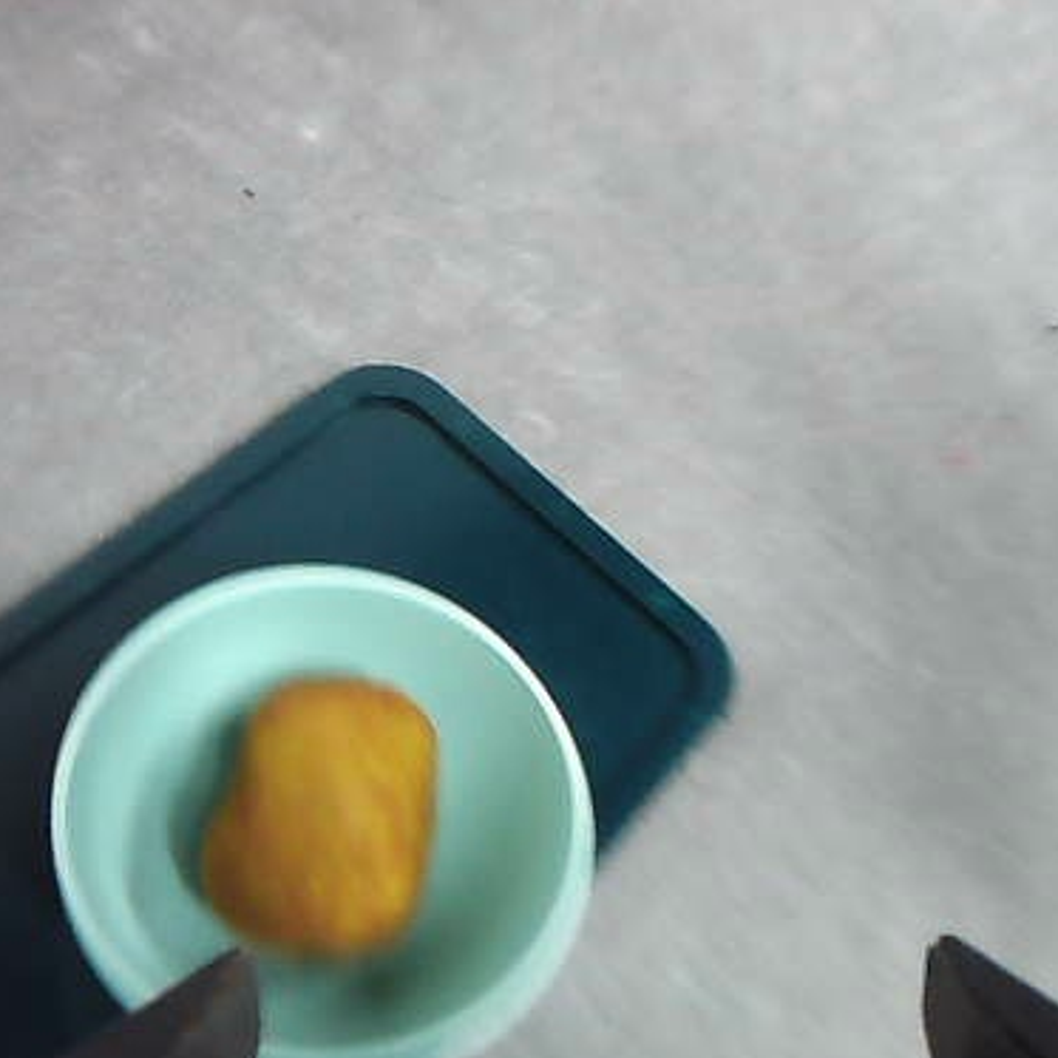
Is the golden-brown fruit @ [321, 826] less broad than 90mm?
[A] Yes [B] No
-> A
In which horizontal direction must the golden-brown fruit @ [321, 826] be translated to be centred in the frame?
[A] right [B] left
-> A
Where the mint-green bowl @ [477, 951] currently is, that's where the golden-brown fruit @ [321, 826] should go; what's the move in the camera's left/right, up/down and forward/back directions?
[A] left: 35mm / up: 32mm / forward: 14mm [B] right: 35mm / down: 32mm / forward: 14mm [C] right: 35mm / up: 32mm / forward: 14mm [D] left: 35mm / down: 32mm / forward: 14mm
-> B
